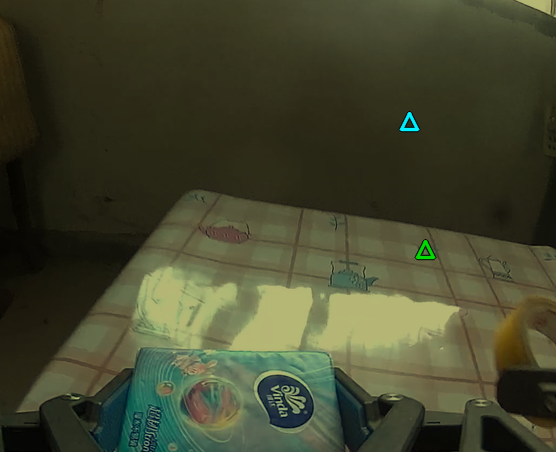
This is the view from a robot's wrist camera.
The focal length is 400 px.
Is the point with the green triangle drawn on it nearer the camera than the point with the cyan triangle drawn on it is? yes
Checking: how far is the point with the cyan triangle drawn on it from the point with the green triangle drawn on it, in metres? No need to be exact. 0.66
